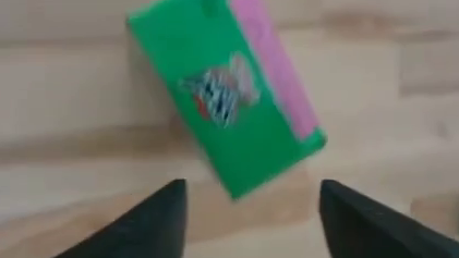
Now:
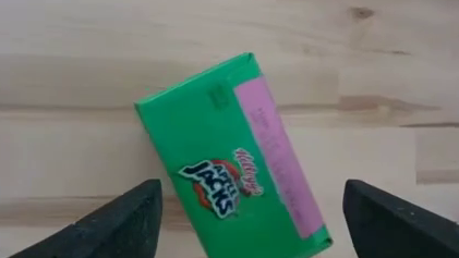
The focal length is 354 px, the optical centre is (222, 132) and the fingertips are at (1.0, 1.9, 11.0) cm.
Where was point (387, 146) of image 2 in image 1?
[371, 61]
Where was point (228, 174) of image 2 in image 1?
[225, 83]
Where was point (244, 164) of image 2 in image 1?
[241, 71]
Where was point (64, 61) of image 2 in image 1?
out of view
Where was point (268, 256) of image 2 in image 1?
[267, 160]
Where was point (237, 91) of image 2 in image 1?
out of view
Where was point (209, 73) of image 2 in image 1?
out of view
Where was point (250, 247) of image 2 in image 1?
[250, 153]
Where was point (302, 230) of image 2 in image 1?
[298, 134]
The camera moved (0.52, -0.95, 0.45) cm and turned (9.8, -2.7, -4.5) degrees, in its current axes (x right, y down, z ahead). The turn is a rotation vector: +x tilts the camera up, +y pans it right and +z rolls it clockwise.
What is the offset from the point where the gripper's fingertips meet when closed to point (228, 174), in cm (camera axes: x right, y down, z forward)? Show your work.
In image 1: (225, 83)
Lens distortion: small
Corrected for the turn = (225, 83) rotated by (-9.8, 2.7, 4.5) degrees = (243, 145)
Disparity in y = 145 − 174 = -29 px
Pixels from centre = 145 − 132 = 13 px
Depth = (focal length × move down − pixels from centre × move ahead) / disparity = (354 × (-0.95) − 13 × 0.45) / (-29) = (-336.3 − 5.85) / (-29) = -342.15 / (-29) = 11.8 cm
Right of the camera = (x − centre x) × depth / focal length = (228 − 222) × 11.8 / 354 = 0.2 cm
Down from the camera = (y − centre y) × depth / focal length = (174 − 132) × 11.8 / 354 = 1.4 cm
From the fingertips = (right, down, depth) − fingertips = (0.2, 1.4, 11.8) − (1.0, 1.9, 11.0) = (-0.8, -0.5, 0.8) cm
Is that point where the fingertips would close? maybe
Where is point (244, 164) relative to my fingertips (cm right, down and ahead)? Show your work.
In image 1: (241, 71)
Lens distortion: small
Corrected for the turn = (241, 71) rotated by (-9.8, 2.7, 4.5) degrees = (260, 134)
Disparity in y = 134 − 164 = -30 px
Pixels from centre = 134 − 132 = 2 px
Depth = (focal length × move down − pixels from centre × move ahead) / disparity = (354 × (-0.95) − 2 × 0.45) / (-30) = (-336.3 − 0.9) / (-30) = -337.2 / (-30) = 11.2 cm
Right of the camera = (x − centre x) × depth / focal length = (244 − 222) × 11.2 / 354 = 0.7 cm
Down from the camera = (y − centre y) × depth / focal length = (164 − 132) × 11.2 / 354 = 1.0 cm
From the fingertips = (right, down, depth) − fingertips = (0.7, 1.0, 11.2) − (1.0, 1.9, 11.0) = (-0.3, -0.9, 0.2) cm
Is that point where the fingertips would close? maybe
